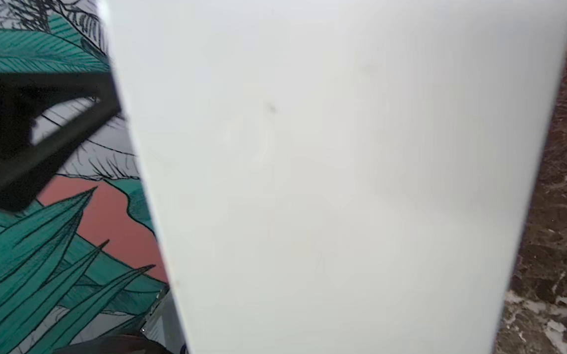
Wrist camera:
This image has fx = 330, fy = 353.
Which has more distance from the camera: the spot at (4, 310) or the spot at (138, 64)?
Answer:
the spot at (4, 310)
I want to know how far the spot at (197, 138) is from the camera. Give it in cm.
Answer:
4.9 centimeters
distance camera the spot at (483, 337)
Give it in cm.
Answer:
5.9 centimeters
Tell me the distance between the camera and the spot at (27, 300). Give it in cm.
Answer:
56.0 centimeters
Could you estimate how far the spot at (4, 324) is from the camera in cm?
Answer:
55.8 centimeters
how far away is the spot at (74, 18) from the camera in this shot
Give it in cm.
Answer:
48.7 centimeters
